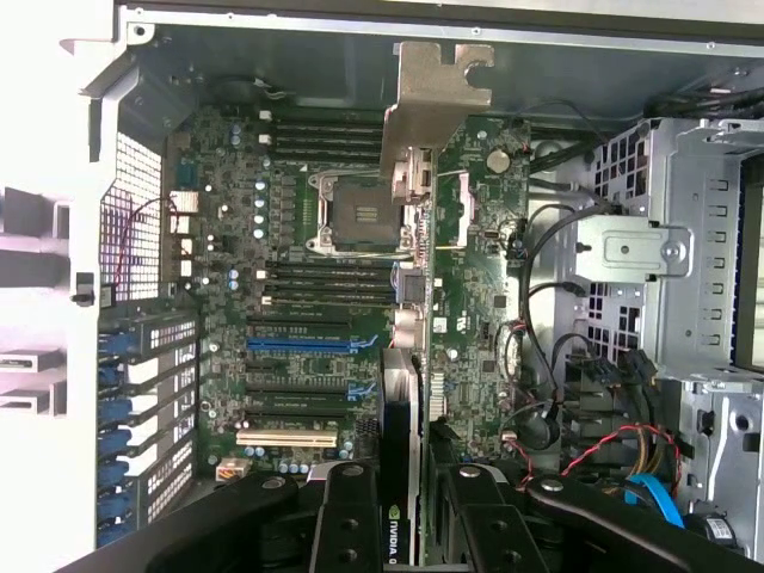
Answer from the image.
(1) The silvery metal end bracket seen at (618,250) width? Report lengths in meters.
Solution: 0.048 metres
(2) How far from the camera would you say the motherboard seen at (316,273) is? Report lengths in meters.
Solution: 0.411 metres
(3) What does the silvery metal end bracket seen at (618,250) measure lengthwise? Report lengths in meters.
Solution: 0.084 metres
